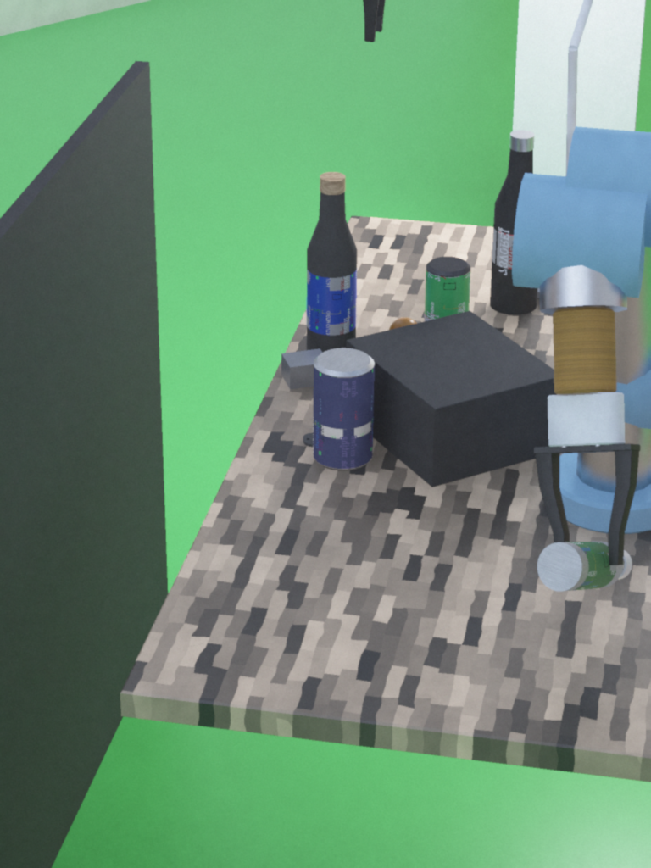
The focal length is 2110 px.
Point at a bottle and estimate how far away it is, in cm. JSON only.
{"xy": [331, 271], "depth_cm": 249.1}
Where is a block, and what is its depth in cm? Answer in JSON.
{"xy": [299, 368], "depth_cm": 248.3}
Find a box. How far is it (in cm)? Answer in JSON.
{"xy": [457, 397], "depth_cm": 226.9}
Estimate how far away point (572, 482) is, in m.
2.23
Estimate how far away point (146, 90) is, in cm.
292.1
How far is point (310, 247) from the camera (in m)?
2.50
